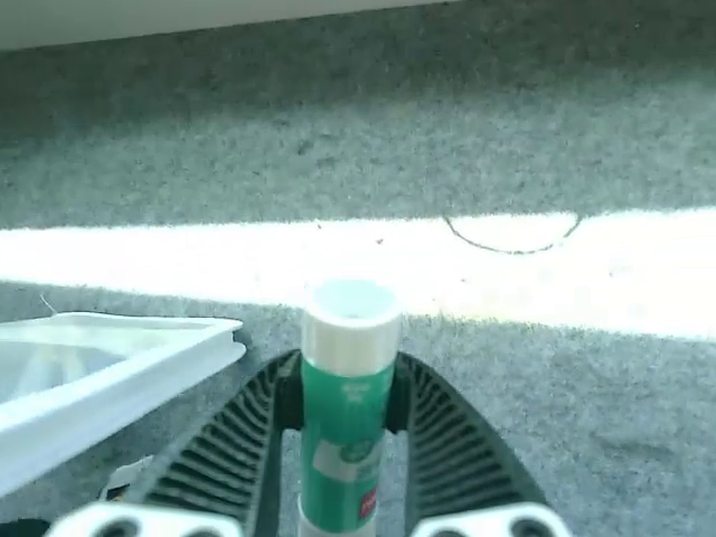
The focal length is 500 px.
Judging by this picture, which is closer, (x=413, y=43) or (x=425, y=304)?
(x=425, y=304)

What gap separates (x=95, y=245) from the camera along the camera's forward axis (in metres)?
0.348

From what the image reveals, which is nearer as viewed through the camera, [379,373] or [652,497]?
[379,373]

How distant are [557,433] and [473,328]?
6.5cm

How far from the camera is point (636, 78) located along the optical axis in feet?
1.082

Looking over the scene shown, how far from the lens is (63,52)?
0.458 meters

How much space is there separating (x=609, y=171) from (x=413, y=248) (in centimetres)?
12.5

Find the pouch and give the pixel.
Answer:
(100, 368)

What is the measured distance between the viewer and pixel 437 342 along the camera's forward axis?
27.3cm

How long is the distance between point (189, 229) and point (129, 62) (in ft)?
0.646

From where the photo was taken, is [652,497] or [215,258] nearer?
[652,497]

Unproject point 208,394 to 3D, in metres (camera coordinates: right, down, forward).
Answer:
(-0.091, 0.070, 0.284)

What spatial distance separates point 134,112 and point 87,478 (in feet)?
0.896

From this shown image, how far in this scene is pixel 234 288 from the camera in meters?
0.312

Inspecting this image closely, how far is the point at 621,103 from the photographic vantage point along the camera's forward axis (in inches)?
12.71

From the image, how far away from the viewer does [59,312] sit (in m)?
0.327

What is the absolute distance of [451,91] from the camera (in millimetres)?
354

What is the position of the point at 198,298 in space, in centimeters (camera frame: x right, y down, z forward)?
(-10.7, 1.8, 31.4)

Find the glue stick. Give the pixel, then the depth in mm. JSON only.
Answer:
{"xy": [349, 379], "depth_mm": 109}
